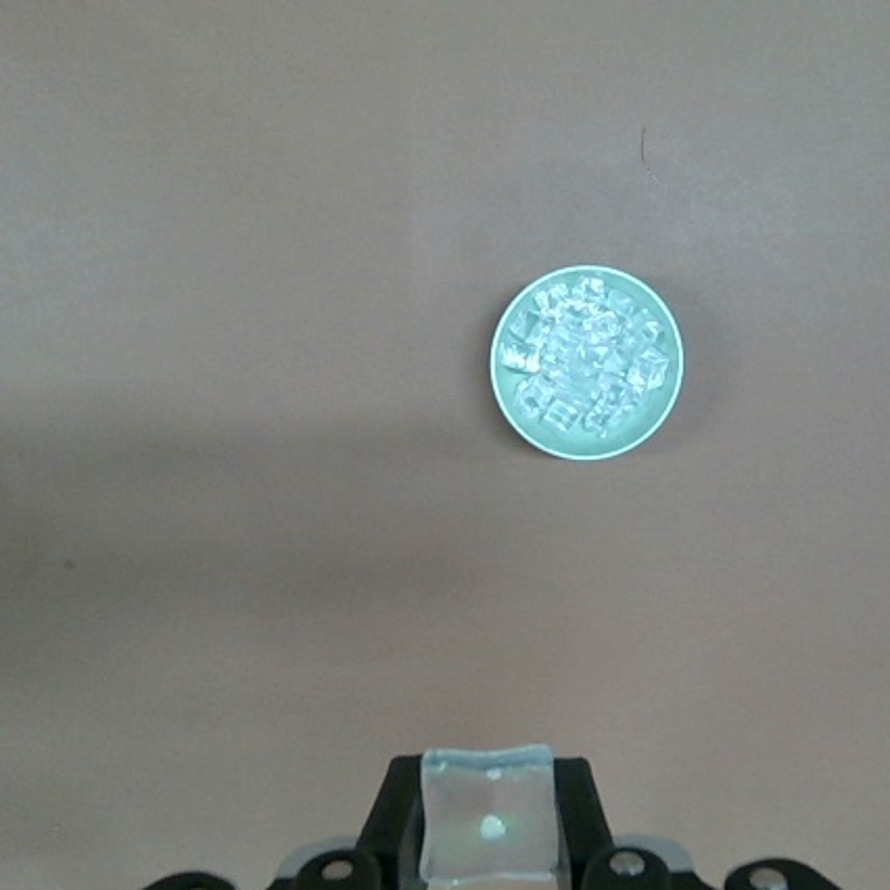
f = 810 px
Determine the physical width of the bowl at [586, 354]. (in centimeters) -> About 13.5 cm.
